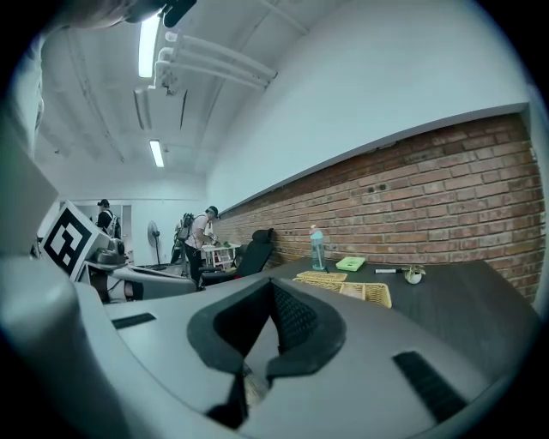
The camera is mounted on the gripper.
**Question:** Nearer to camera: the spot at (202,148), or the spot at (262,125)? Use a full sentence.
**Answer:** The spot at (202,148) and the spot at (262,125) differ in depth, and the closer of them is the spot at (262,125).

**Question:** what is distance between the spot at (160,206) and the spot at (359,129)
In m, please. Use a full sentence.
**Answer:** As the crow flies, the spot at (160,206) to the spot at (359,129) is 5.04 meters.

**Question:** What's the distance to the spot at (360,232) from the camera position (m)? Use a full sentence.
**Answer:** The distance between the lens and the spot at (360,232) is 0.73 meters.

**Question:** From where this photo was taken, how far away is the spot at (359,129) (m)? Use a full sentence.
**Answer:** The spot at (359,129) is at a depth of 0.57 meters.

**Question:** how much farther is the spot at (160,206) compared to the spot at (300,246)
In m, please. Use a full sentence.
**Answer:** Relative to the camera, the spot at (160,206) is deeper than the spot at (300,246) by 2.27 meters.

